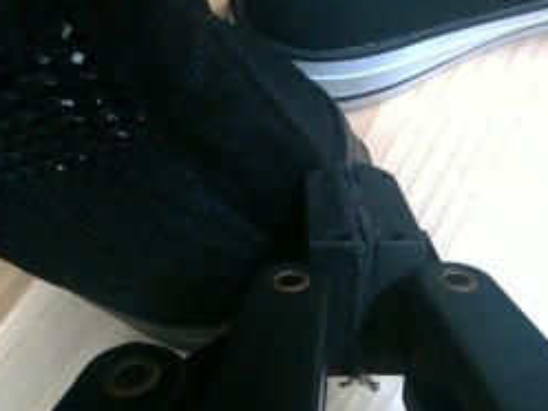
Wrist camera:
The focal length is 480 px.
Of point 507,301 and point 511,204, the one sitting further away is point 511,204.
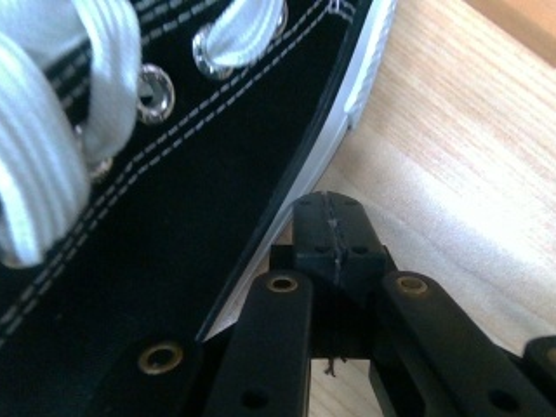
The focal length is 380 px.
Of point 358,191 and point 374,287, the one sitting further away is point 358,191.
